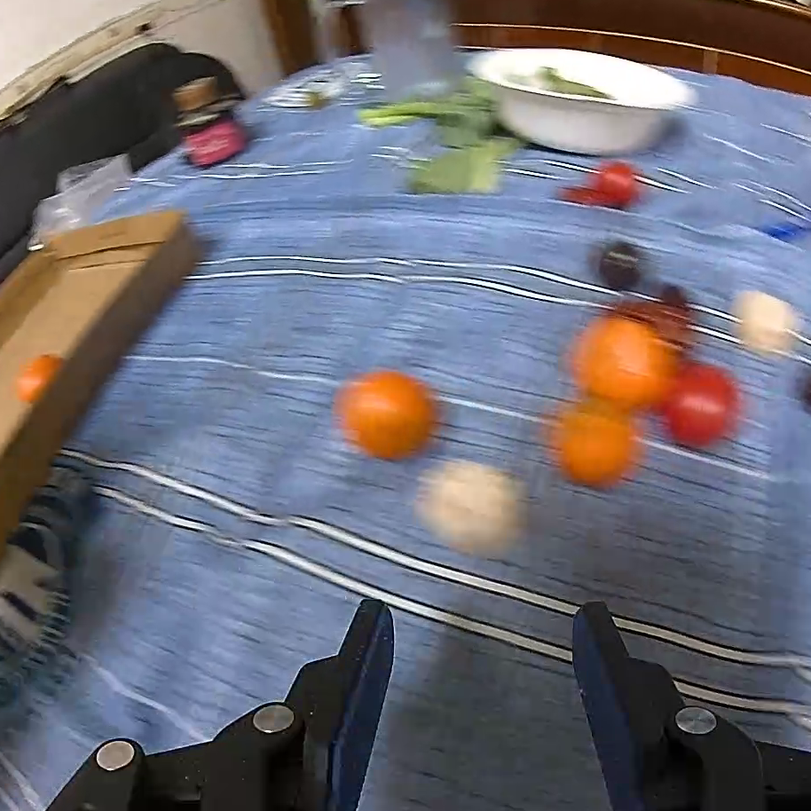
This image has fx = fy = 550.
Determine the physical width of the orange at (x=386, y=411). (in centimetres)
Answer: about 3.6 centimetres
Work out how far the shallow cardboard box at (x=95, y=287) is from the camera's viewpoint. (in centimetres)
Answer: about 32.5 centimetres
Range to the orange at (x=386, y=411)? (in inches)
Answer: about 7.3 inches
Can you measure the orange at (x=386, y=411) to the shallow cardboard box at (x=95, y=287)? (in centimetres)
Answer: about 32.1 centimetres
